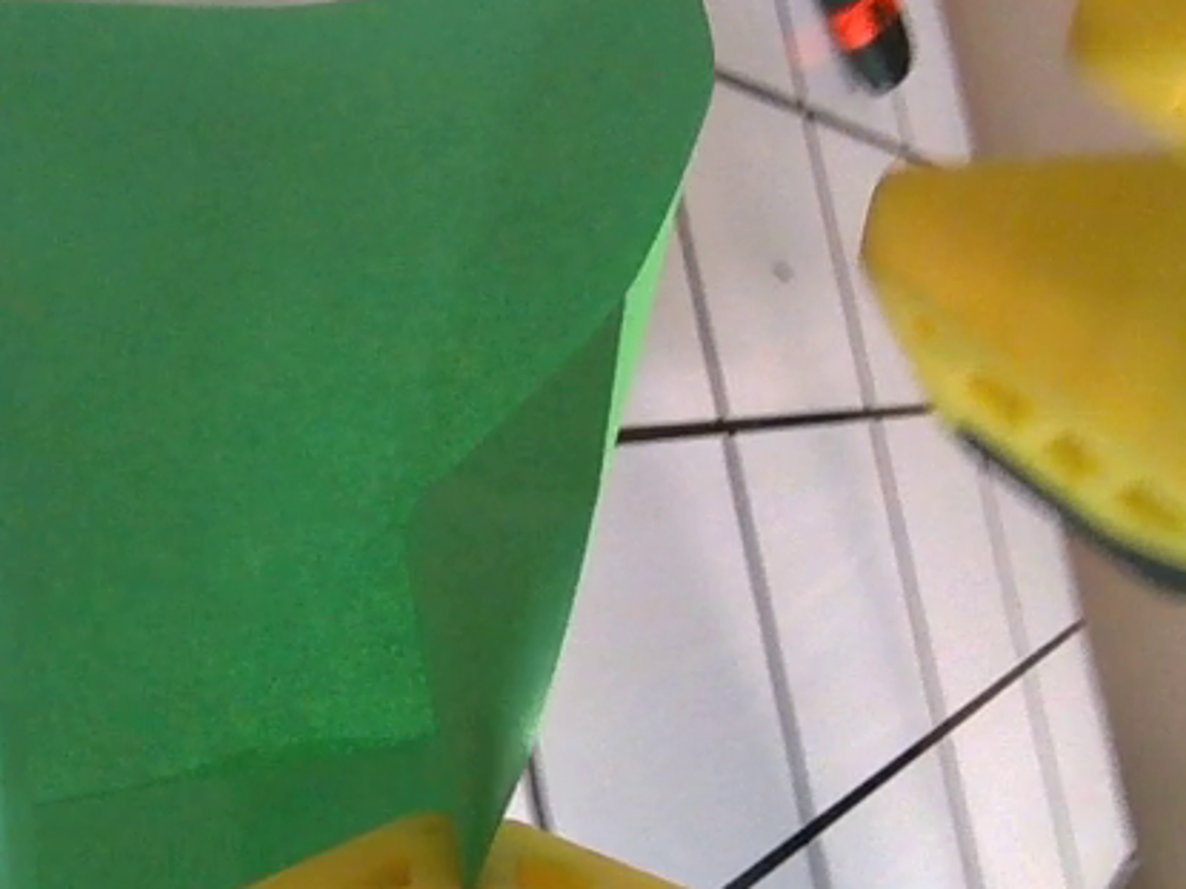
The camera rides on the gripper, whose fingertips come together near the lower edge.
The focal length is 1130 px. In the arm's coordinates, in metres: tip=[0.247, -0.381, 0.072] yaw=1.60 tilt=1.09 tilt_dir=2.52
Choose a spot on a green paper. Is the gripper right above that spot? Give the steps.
Green paper: pixel (310, 267)
Spot straight below the gripper: (280, 873)
Error right in the image ≈ 0.002 m
Error up in the image ≈ 0.066 m
Image right, in the arm's axes = (cos(yaw), sin(yaw)) = (cos(1.60), sin(1.60)) = (-0.029, 1.000)
Image up, in the arm's axes = (-sin(yaw), cos(yaw)) = (-1.000, -0.029)
Move = error right × image right + error up × image up = 0.002 × (-0.029, 1.000) + 0.066 × (-1.000, -0.029) = (-0.066, 0.000) m
Target = tip + move = (0.247, -0.381) + (-0.066, 0.000) = (0.181, -0.381) m
Length of the move = √((-0.066)² + 0.000²) = 0.066 m
Lined up (within 0.02 m)? 0.066 ≥ 0.02, so no
